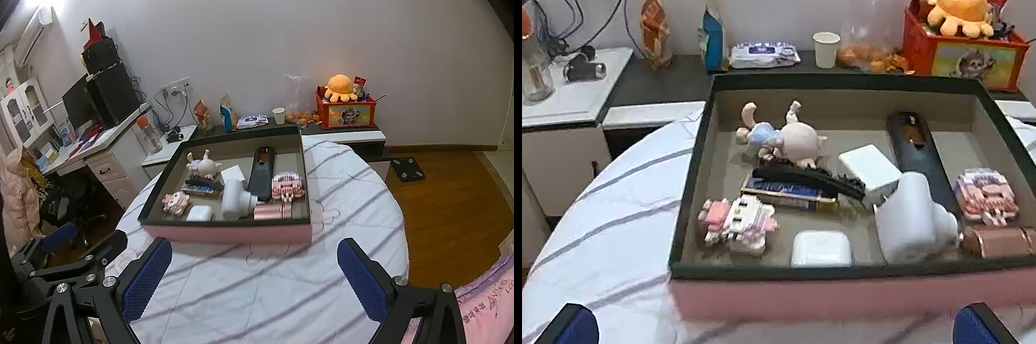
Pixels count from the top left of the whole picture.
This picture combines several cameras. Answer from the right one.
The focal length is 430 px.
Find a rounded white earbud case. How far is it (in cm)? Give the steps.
Location: (821, 249)
Edges: (792, 249), (851, 249)
Size in the image = 851 - 792 = 59 px
Real size ≈ 4.2 cm
Distance from the camera = focal length · real size / size in the image = 430 · 4.2 / 59 = 30.6 cm
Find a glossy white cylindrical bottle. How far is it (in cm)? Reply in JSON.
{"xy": [911, 220], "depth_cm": 28.2}
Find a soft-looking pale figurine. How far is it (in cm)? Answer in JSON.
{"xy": [783, 136], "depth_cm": 36.7}
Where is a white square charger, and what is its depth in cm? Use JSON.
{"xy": [870, 167], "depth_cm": 35.4}
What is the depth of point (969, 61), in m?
1.04
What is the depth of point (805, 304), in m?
0.26
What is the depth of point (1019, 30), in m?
1.20
